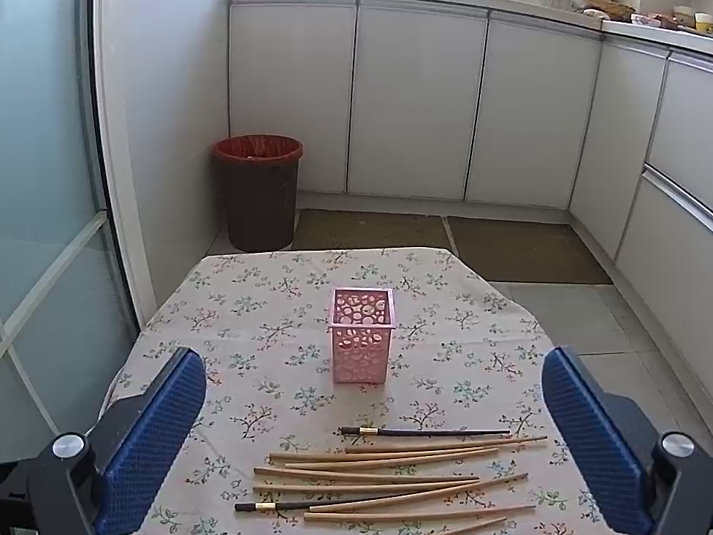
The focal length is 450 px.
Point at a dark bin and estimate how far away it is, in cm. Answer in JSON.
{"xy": [256, 167], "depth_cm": 116.4}
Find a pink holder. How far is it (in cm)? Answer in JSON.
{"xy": [358, 348], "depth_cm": 52.7}
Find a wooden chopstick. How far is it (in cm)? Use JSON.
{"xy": [451, 533], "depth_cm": 36.6}
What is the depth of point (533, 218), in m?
1.587
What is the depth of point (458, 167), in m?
1.481
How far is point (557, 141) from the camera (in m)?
1.431
